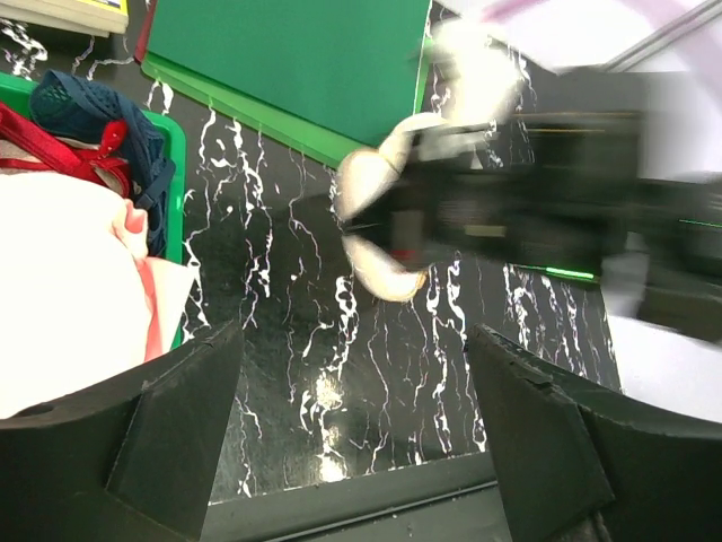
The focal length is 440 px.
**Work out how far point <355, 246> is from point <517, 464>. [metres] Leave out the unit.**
0.29

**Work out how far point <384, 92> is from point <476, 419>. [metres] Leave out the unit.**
0.42

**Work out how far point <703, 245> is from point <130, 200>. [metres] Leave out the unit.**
0.34

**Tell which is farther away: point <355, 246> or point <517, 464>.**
point <355, 246>

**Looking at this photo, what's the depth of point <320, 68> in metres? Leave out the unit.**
0.50

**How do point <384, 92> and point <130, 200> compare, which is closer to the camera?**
point <130, 200>

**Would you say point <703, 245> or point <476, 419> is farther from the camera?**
point <476, 419>

